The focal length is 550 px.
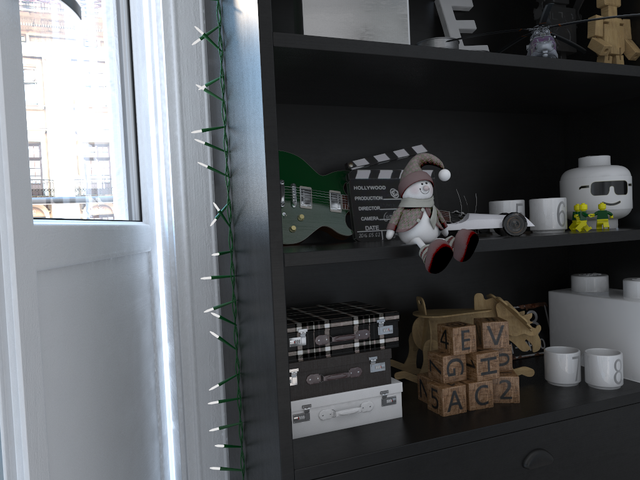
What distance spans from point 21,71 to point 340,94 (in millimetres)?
575

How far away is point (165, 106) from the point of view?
1.07 m

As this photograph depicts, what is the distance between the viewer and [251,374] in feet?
2.90

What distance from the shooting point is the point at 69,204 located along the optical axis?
0.77m

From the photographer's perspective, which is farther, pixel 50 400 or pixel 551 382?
pixel 551 382

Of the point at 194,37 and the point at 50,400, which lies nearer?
the point at 50,400

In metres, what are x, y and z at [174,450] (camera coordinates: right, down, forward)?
(-0.31, 0.44, 1.19)

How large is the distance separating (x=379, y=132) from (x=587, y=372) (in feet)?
2.09

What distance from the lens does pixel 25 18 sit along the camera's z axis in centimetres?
67

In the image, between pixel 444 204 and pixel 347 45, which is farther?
pixel 444 204

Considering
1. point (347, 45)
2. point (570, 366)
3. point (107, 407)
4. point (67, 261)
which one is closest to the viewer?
point (67, 261)

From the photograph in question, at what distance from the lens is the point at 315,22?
2.77ft

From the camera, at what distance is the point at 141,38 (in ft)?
3.76

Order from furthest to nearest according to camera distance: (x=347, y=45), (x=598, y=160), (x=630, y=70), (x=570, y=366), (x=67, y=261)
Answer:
(x=598, y=160) > (x=570, y=366) > (x=630, y=70) > (x=347, y=45) > (x=67, y=261)

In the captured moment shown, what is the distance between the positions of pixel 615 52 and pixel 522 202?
1.38ft

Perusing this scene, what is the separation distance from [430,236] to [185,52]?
0.59m

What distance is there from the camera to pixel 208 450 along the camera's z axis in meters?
1.09

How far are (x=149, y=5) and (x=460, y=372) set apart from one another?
95 cm

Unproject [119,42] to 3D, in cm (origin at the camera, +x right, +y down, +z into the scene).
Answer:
(-38, -38, 104)

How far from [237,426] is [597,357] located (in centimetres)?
69

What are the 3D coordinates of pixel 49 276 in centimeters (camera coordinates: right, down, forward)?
(-33, 4, 68)

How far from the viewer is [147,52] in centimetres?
119

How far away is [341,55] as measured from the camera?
31.8 inches
